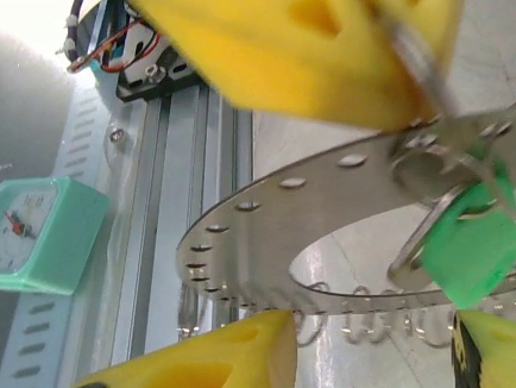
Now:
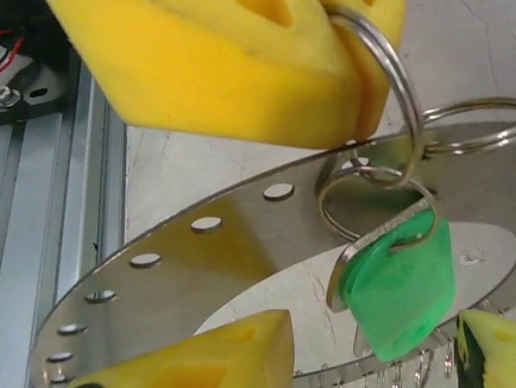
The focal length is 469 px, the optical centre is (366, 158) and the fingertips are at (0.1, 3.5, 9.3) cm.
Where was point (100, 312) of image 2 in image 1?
[220, 238]
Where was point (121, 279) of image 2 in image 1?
[231, 217]
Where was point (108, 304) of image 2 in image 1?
[224, 233]
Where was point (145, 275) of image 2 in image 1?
[249, 216]
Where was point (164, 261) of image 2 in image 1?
[263, 207]
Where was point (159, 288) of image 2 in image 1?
[262, 226]
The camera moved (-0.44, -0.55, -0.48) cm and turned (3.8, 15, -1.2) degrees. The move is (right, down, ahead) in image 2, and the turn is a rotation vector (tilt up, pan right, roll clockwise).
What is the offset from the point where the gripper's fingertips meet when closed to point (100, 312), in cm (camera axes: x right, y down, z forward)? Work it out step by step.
Match in image 1: (220, 238)
Lens distortion: small
Without the rotation = (220, 238) rotated by (-3.8, -15, 1.2) degrees = (64, 278)
Shift in x = 64 - 100 = -36 px
Pixels from centre = 64 - 366 = -302 px
Depth = (focal length · move right - pixels from centre · move ahead) / shift = (469 · (-0.44) - (-302) · (-0.48)) / (-36) = (-206.36 - 144.96) / (-36) = -351.32 / (-36) = 9.8 cm
Right of the camera = (x - centre x) · depth / focal length = (100 - 366) · 9.8 / 469 = -5.6 cm
Down from the camera = (y - centre y) · depth / focal length = (312 - 158) · 9.8 / 469 = 3.2 cm
From the fingertips = (right, down, depth) - fingertips = (-5.6, 3.2, 9.8) - (0.1, 3.5, 9.3) = (-5.7, -0.3, 0.5) cm
Between the fingers? no
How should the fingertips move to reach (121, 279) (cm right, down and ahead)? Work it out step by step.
Match in image 1: (231, 217)
Lens distortion: small
Without the rotation = (231, 217) rotated by (-3.8, -15, 1.2) degrees = (79, 254)
Shift in x = 79 - 121 = -42 px
Pixels from centre = 79 - 366 = -287 px
Depth = (focal length · move right - pixels from centre · move ahead) / shift = (469 · (-0.44) - (-287) · (-0.48)) / (-42) = (-206.36 - 137.76) / (-42) = -344.12 / (-42) = 8.2 cm
Right of the camera = (x - centre x) · depth / focal length = (121 - 366) · 8.2 / 469 = -4.3 cm
Down from the camera = (y - centre y) · depth / focal length = (279 - 158) · 8.2 / 469 = 2.1 cm
From the fingertips = (right, down, depth) - fingertips = (-4.3, 2.1, 8.2) - (0.1, 3.5, 9.3) = (-4.4, -1.4, -1.1) cm
Between the fingers? maybe
